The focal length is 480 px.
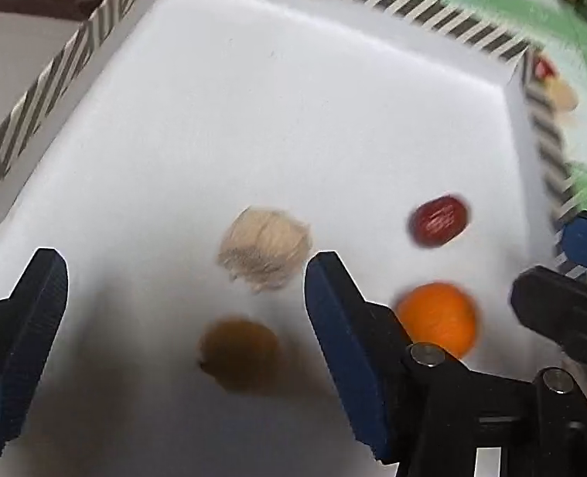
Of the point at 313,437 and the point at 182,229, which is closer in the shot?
the point at 313,437

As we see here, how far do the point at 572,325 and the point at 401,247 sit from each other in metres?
0.092

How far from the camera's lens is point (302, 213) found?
0.191 metres

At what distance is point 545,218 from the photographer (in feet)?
0.676

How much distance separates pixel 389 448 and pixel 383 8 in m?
0.241

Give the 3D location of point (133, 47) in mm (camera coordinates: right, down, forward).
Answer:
(-77, -93, 209)

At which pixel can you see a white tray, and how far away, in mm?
(268,45), 236 mm

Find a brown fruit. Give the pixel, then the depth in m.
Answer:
(239,350), 0.158 m

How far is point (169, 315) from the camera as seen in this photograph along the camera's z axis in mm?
157

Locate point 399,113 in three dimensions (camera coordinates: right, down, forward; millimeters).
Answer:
(56, -62, 236)

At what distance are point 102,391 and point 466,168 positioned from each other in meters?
0.191

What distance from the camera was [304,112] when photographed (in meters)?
0.218

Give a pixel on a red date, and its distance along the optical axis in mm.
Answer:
(440, 220), 191 mm

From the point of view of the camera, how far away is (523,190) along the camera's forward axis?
229 millimetres

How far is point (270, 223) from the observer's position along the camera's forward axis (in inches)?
6.21

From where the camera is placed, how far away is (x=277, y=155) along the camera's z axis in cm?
20.2

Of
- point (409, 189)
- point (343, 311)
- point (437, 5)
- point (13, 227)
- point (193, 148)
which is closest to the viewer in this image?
point (343, 311)

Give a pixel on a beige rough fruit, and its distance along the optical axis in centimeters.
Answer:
[262,247], 15.5 centimeters

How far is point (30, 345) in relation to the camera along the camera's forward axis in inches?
3.29

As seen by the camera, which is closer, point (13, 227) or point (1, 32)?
point (13, 227)

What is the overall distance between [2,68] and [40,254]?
143.7cm

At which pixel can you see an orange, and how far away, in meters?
(438, 317), 0.159 meters
